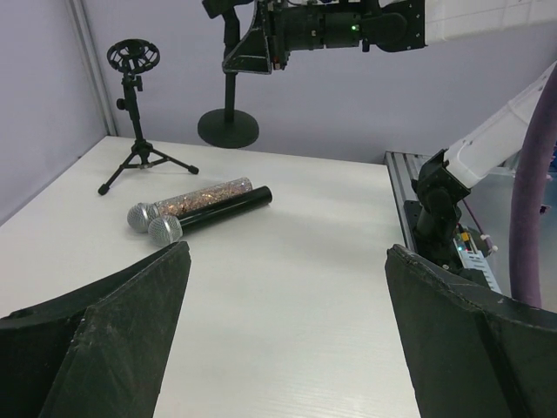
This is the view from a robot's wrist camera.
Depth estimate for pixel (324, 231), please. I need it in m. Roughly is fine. It's about 0.61 meters away.
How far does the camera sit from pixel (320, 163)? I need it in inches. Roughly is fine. Roughly 32 inches.
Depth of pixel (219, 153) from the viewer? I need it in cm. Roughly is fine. About 81 centimeters.
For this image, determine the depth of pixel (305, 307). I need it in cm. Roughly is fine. That's 48 centimeters.
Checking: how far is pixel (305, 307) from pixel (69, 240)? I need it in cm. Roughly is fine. It comes to 41 centimeters.
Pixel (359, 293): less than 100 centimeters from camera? yes
